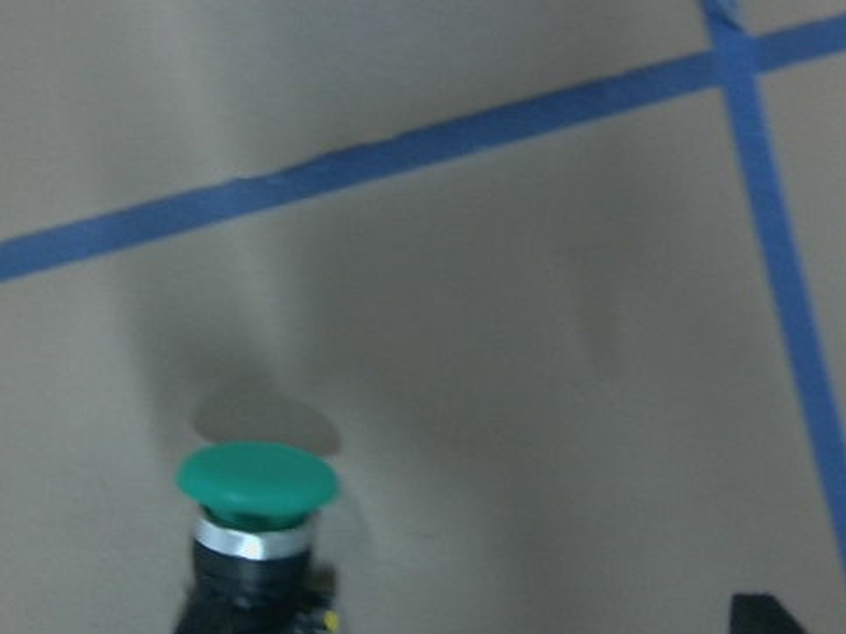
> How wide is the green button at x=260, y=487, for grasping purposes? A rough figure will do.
~4 cm
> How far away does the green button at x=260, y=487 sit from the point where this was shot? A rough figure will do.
~18 cm
